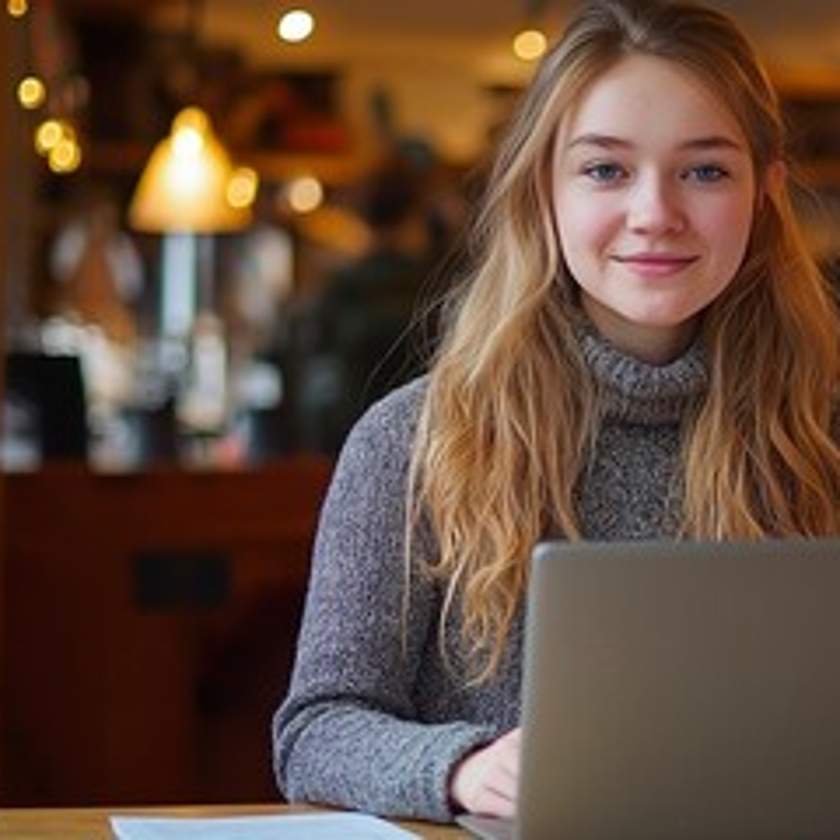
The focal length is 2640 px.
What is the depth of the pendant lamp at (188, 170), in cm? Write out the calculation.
Edges: (188, 106), (188, 234)
Actual size ~ 30.1 cm
Apparent size = 234 - 106 = 128 px
Distance = focal length * actual size / apparent size = 2640 * 30.1 / 128 = 620.8 cm
